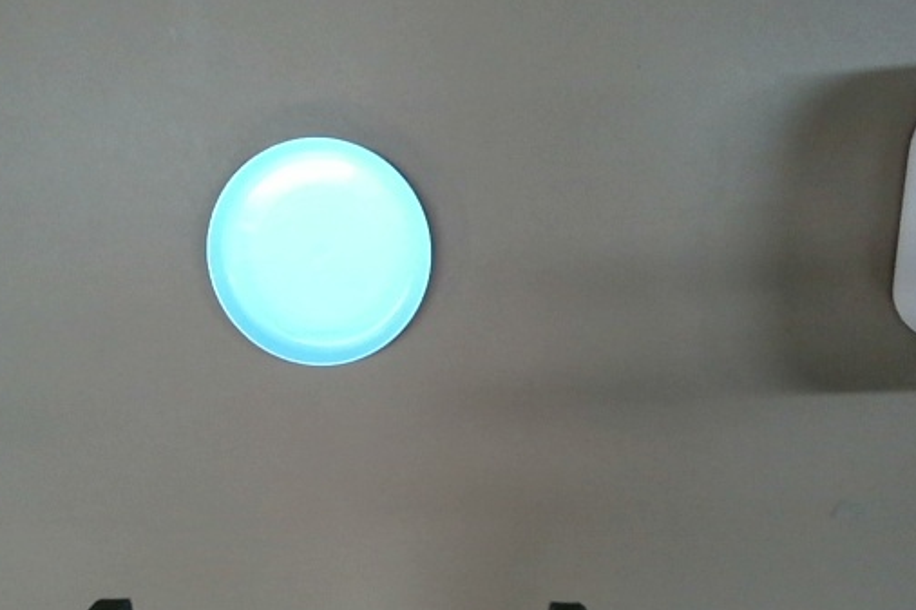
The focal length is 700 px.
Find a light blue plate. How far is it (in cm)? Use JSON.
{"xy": [319, 238], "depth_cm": 58.1}
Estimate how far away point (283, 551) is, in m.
0.66
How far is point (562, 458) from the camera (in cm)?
62.3
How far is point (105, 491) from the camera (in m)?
0.66
